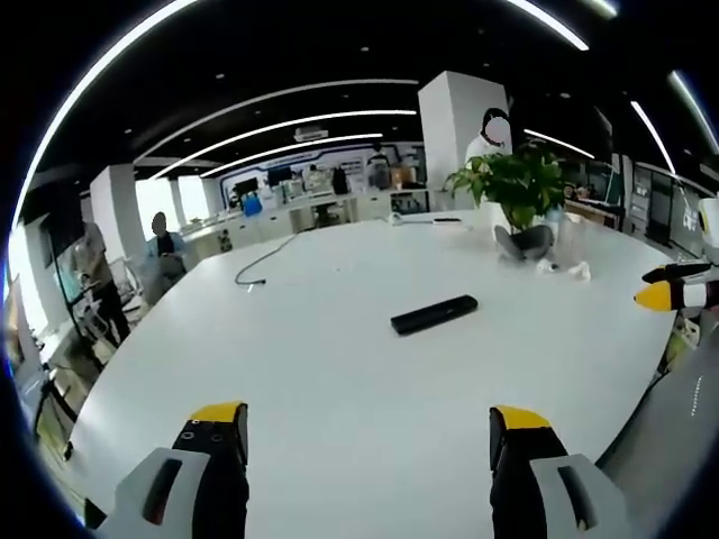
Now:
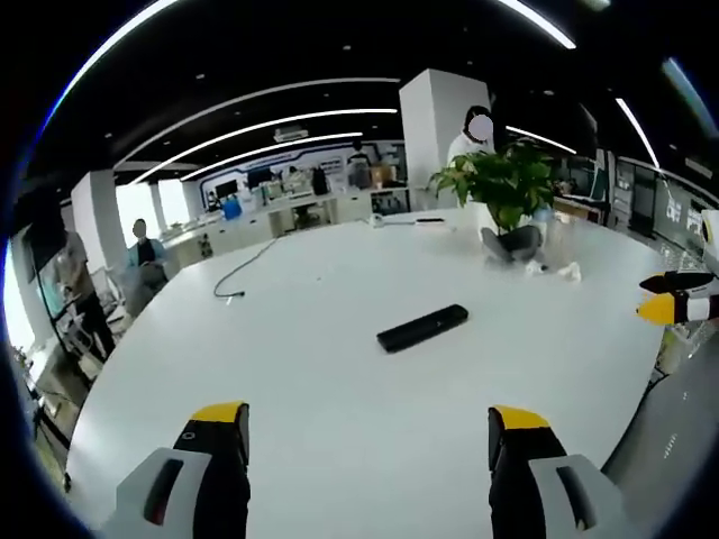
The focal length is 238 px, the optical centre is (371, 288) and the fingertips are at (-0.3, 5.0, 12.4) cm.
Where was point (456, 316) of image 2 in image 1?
[466, 305]
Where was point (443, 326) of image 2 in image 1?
[453, 313]
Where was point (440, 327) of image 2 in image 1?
[451, 314]
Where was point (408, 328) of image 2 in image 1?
[420, 314]
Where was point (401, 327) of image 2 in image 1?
[414, 313]
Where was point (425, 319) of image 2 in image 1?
[436, 307]
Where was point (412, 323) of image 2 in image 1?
[424, 310]
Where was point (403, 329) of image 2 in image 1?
[416, 314]
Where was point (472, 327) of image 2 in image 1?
[481, 317]
